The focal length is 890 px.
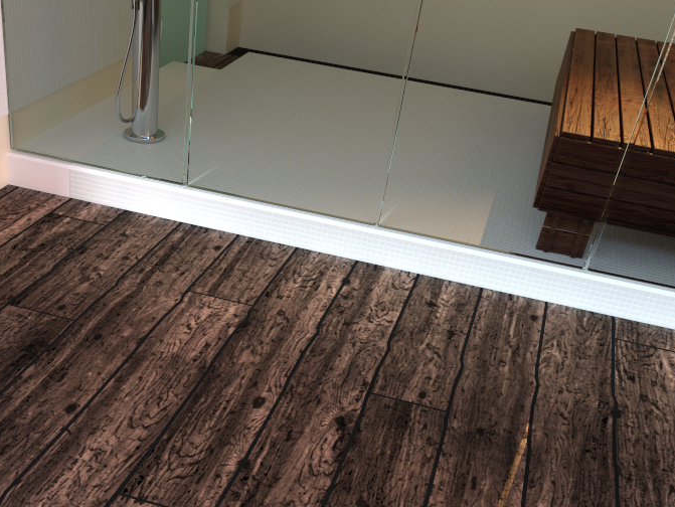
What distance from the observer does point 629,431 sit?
2.34m

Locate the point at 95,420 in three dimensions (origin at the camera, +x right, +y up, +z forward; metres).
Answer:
(-0.58, -0.40, 2.09)

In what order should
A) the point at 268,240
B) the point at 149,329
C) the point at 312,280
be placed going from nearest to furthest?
the point at 149,329, the point at 312,280, the point at 268,240

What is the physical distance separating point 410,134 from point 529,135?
357mm

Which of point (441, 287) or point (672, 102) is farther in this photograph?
point (441, 287)

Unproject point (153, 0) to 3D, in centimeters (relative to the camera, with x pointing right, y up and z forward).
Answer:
(-57, 79, 280)

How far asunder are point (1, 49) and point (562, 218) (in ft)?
6.31

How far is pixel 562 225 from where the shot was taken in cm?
281

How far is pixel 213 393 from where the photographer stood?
2249 mm

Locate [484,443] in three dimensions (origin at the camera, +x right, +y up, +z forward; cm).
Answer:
(37, -47, 221)

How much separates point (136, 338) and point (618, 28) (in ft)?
5.16

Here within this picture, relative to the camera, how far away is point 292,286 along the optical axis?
9.20ft

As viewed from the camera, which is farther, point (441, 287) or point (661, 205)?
point (441, 287)

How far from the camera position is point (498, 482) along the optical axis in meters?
2.09

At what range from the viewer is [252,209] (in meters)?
3.02

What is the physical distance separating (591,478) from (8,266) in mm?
1781

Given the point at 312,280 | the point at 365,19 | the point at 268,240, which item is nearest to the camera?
the point at 365,19

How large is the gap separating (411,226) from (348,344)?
0.57 m

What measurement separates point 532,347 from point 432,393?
439 millimetres

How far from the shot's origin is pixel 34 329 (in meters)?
2.41

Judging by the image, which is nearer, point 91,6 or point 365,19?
point 365,19

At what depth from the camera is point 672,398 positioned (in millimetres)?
2500

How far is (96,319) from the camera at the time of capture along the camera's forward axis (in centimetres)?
249
